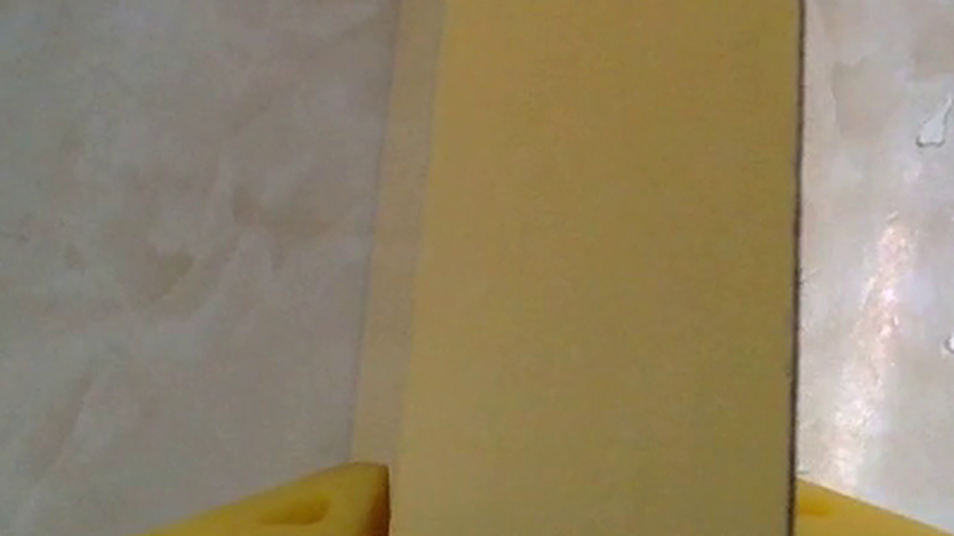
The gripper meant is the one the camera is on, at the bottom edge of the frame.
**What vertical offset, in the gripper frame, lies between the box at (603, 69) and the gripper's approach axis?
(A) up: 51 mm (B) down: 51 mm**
A

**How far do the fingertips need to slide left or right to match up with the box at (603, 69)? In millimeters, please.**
Right: 4 mm

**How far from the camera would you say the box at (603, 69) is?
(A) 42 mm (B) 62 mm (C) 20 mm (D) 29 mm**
B

